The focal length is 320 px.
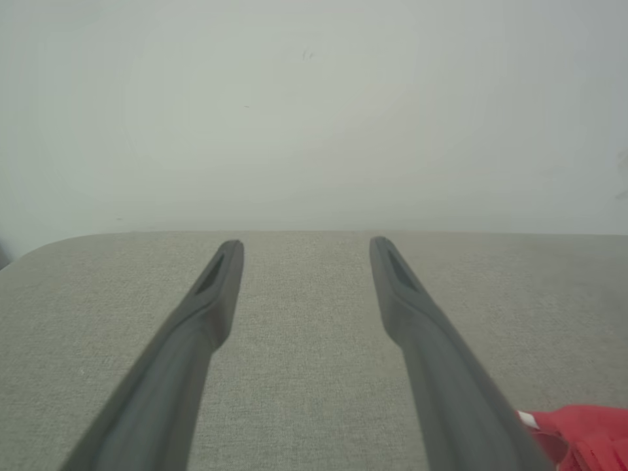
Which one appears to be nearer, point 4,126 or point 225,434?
point 225,434

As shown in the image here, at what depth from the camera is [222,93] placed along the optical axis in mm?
559

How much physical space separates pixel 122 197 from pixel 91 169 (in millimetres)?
73

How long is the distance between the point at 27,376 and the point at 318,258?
294mm

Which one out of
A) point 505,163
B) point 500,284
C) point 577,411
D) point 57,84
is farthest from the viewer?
point 505,163

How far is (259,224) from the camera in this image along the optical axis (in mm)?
678

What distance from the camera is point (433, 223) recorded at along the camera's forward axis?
0.700 m

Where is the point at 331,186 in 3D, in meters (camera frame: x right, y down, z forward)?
(0.036, -0.101, 0.648)

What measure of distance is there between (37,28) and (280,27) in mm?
396

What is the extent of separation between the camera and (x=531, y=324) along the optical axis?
31.1 cm

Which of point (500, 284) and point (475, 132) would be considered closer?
point (500, 284)

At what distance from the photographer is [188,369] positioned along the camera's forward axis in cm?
6.6

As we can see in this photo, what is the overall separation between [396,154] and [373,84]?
13.9 cm

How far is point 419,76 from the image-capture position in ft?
1.847

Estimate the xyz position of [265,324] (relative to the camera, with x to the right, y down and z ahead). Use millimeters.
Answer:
(-45, 82, 300)

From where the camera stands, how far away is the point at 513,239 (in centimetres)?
49.2

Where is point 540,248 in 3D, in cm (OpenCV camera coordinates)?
(33.6, 1.9, 46.1)

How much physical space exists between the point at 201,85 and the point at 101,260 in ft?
1.099

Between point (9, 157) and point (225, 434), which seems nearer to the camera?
point (225, 434)

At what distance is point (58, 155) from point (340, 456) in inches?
27.40

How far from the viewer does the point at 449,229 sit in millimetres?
712

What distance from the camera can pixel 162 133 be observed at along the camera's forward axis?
1.923 ft

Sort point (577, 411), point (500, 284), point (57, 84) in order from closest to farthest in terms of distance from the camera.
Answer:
1. point (577, 411)
2. point (500, 284)
3. point (57, 84)
